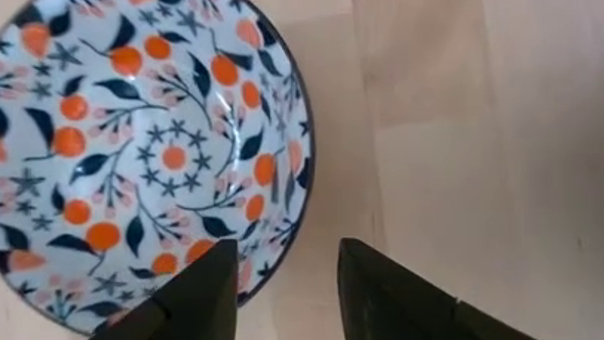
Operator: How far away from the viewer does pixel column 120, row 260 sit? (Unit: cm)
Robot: I'd say 17 cm.
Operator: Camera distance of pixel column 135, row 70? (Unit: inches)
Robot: 8 in or so.
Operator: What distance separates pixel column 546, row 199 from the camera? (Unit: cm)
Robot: 19 cm or so.
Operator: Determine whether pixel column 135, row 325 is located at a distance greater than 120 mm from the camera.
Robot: No.
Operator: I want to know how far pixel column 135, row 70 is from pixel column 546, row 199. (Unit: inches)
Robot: It's about 7 in.
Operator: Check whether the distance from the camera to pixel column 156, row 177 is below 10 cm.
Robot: No.
